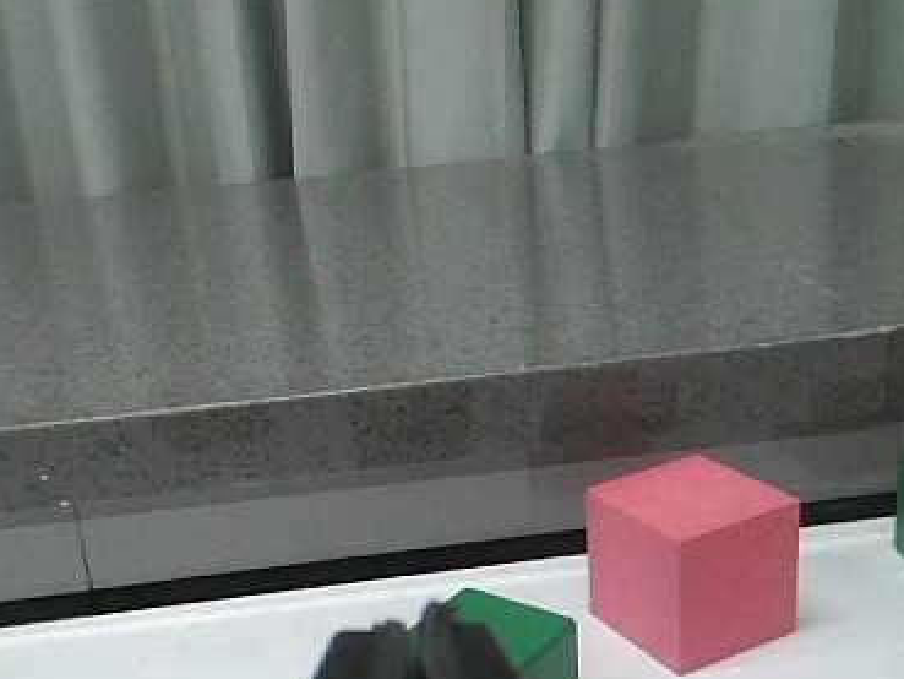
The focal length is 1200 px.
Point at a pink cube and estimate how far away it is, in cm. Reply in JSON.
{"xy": [692, 540], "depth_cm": 45.3}
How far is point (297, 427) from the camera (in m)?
0.532
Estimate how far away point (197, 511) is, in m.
0.554
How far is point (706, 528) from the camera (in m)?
0.458
